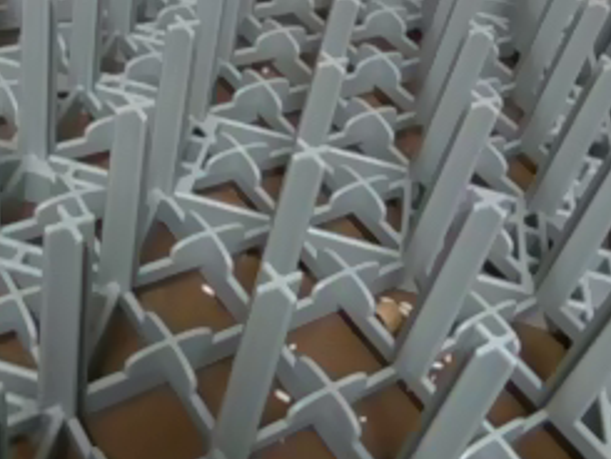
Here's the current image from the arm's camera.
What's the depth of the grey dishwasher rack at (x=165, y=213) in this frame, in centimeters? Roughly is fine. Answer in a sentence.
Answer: Measured from the camera, the grey dishwasher rack at (x=165, y=213) is 32 cm away.
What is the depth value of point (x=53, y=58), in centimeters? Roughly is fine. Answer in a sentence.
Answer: Point (x=53, y=58) is at a depth of 29 cm.
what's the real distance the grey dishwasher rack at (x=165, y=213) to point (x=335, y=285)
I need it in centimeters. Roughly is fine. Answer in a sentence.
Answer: Between the grey dishwasher rack at (x=165, y=213) and point (x=335, y=285), the distance is 7 cm.
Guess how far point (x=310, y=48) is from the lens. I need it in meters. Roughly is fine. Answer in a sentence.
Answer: Measured from the camera, point (x=310, y=48) is 0.44 m away.
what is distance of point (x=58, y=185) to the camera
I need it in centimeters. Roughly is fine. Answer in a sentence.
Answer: The depth of point (x=58, y=185) is 32 cm.
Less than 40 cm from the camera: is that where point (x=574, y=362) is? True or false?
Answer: true
